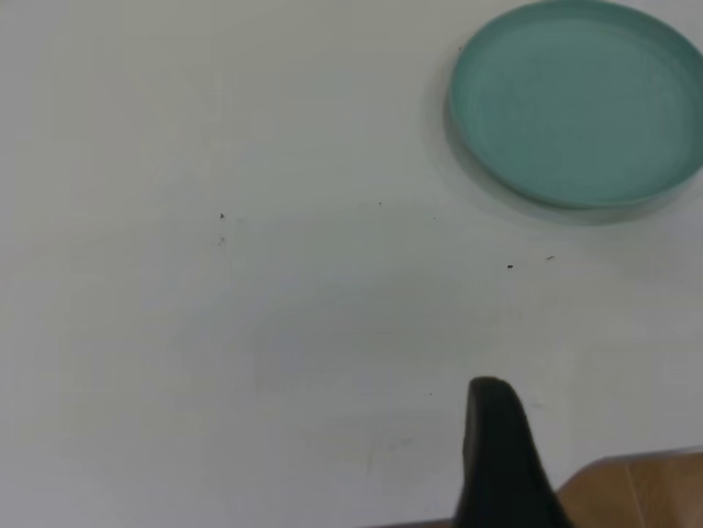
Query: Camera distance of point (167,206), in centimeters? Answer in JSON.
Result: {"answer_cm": 49.5}
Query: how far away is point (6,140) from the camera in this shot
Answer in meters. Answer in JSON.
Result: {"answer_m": 0.529}
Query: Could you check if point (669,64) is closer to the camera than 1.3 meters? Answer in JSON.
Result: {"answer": true}
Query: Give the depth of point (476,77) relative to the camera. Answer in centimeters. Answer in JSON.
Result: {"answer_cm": 53.4}
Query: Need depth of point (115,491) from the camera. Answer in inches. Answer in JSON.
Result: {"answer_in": 16.0}
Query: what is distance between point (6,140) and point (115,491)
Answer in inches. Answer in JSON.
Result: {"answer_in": 11.6}
